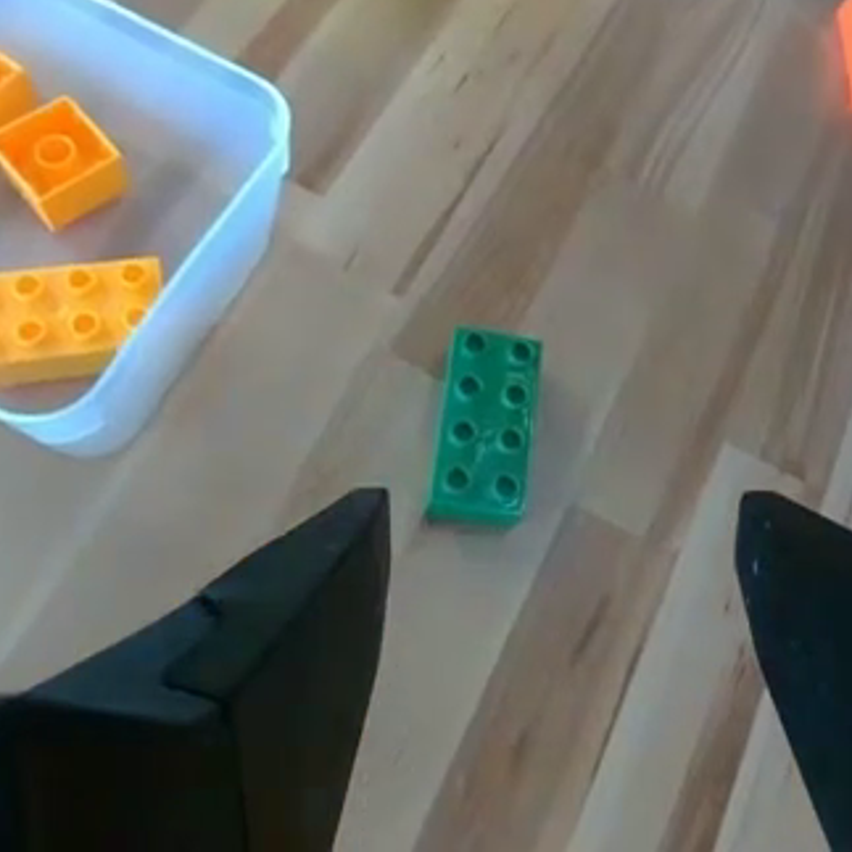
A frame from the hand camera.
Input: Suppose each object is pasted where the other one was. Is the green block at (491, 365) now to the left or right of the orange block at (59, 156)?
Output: left
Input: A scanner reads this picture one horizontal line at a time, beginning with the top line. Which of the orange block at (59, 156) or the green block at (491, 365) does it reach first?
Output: the orange block
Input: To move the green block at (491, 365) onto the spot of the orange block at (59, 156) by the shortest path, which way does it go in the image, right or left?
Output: left
